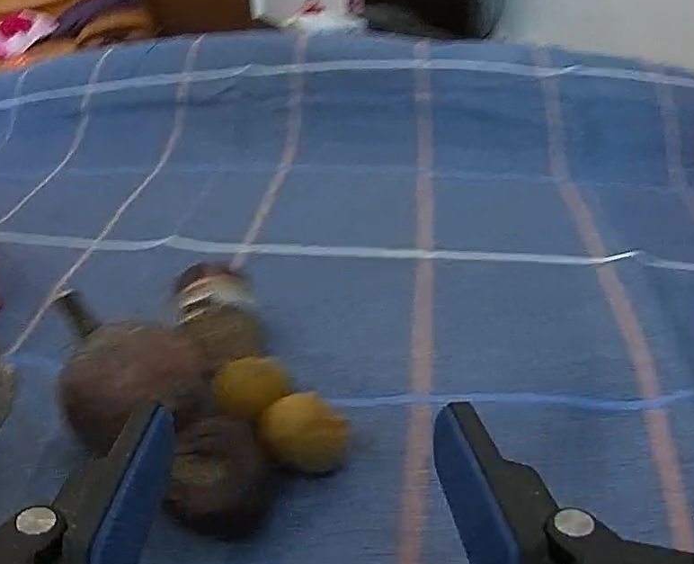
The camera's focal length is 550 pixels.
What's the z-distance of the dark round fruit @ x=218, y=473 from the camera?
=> Around 14.8cm
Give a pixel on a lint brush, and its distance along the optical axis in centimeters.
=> I can't find the lint brush in this picture.
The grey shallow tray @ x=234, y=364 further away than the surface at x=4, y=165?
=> This image doesn't seem to have a grey shallow tray in it.
